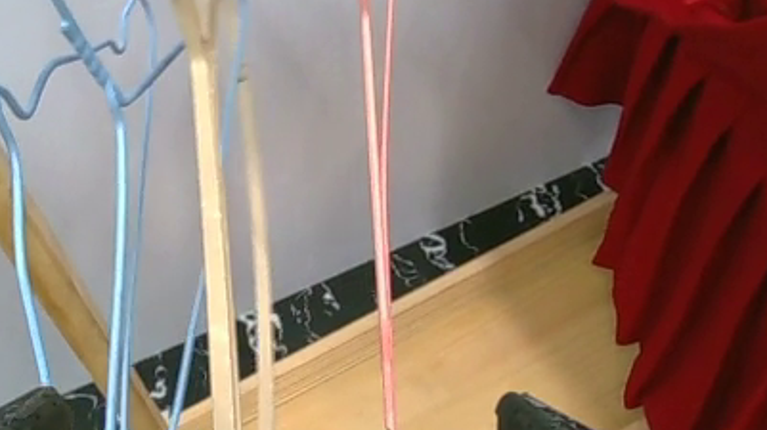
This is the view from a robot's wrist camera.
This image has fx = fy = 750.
To grasp the red garment @ (x=746, y=52), the jaws have to slide right.
